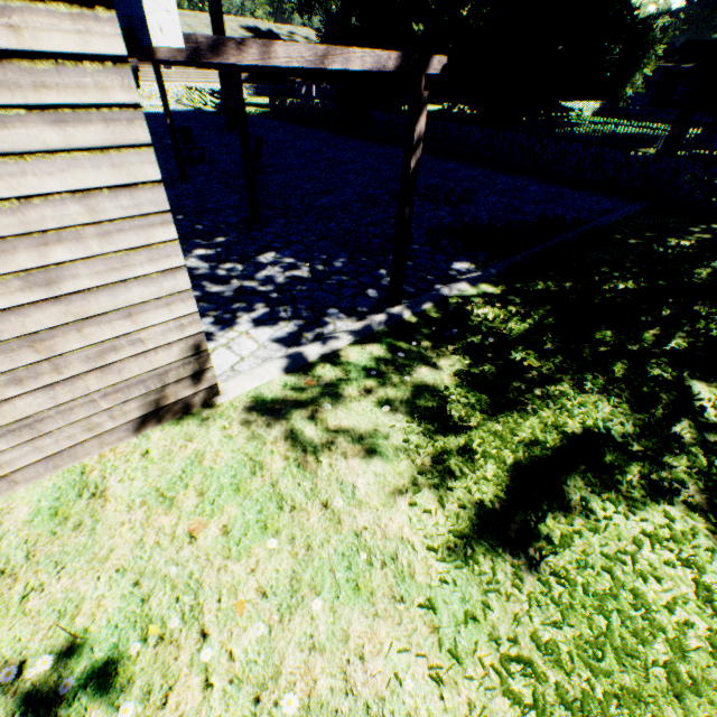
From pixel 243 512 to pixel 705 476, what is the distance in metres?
4.52

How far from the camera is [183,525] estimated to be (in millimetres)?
3023

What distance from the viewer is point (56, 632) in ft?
7.98

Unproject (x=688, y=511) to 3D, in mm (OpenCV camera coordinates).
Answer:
(3063, 1420, 3328)

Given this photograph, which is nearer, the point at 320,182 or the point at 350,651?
the point at 350,651

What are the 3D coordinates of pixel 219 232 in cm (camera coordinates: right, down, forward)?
(-319, -288, 819)

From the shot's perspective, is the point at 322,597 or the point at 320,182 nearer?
the point at 322,597

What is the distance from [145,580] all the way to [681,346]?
23.9 ft

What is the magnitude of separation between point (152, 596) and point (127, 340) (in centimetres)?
205

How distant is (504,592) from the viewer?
2.73 metres

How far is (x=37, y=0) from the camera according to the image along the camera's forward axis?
194cm

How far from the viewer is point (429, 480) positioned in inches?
136

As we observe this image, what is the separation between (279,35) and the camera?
43.1 metres

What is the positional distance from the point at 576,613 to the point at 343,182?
41.4ft

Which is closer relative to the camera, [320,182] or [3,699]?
[3,699]

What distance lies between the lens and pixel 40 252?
8.14 ft

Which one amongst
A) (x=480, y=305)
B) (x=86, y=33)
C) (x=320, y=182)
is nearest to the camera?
(x=86, y=33)

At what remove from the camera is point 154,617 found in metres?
2.52

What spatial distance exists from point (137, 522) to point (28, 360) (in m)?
1.55

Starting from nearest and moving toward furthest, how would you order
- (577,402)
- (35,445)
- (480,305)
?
(35,445), (577,402), (480,305)

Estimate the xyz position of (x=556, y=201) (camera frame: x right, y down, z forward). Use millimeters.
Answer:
(6365, -5066, 11539)

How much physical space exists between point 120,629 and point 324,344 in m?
3.44

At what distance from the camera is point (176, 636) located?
2443mm
